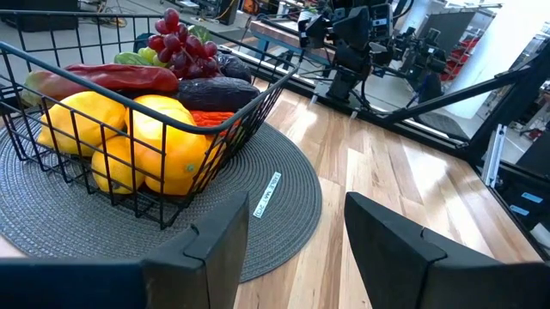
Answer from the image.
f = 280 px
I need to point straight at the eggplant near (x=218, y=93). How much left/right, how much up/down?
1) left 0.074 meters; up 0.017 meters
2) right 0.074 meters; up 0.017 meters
1
